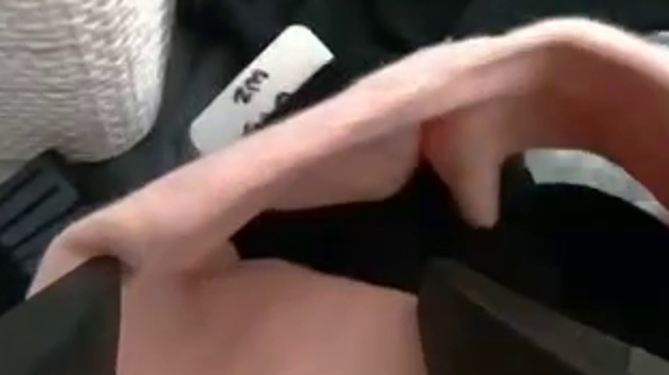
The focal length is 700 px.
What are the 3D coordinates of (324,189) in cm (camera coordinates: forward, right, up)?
(14.1, -0.2, 0.0)

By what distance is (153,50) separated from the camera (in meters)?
0.189

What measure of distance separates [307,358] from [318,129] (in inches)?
2.40

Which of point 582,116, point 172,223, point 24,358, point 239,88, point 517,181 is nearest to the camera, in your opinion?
point 24,358

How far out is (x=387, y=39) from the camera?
23.2 cm

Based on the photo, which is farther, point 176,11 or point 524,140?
point 176,11

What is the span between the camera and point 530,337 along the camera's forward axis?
8.1 cm

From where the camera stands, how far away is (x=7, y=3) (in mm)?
142

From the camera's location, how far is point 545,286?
0.162 meters

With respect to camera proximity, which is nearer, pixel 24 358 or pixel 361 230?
pixel 24 358

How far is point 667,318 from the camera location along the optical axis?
0.515 feet

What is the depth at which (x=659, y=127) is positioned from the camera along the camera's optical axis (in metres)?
0.130

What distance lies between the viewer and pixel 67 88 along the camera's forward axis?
176 mm

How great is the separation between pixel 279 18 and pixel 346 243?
93 millimetres

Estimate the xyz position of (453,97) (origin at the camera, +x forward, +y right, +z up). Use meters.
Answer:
(0.121, 0.019, 0.015)

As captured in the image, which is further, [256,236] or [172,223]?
[256,236]

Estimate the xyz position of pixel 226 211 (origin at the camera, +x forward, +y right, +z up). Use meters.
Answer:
(0.110, -0.017, -0.004)

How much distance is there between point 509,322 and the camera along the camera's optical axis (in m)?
0.086

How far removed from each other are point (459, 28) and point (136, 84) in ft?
0.338

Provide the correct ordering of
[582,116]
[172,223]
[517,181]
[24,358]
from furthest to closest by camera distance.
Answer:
1. [517,181]
2. [582,116]
3. [172,223]
4. [24,358]

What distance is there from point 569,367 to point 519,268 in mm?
89

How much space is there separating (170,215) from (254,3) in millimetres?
132

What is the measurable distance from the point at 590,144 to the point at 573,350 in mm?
70
